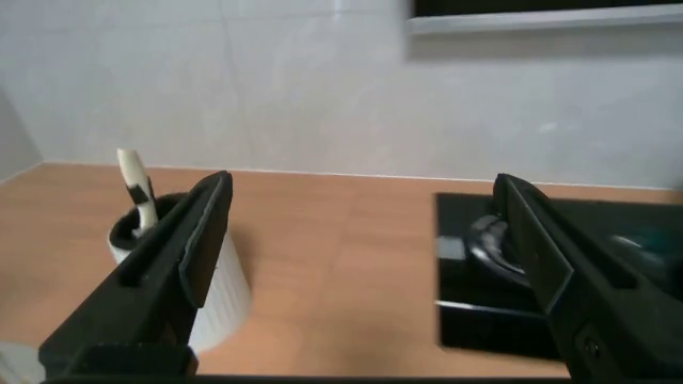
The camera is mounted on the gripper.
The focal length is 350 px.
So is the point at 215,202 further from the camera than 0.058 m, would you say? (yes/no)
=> yes
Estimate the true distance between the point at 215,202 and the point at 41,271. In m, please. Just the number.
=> 0.841
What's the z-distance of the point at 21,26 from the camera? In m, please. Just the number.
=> 0.942
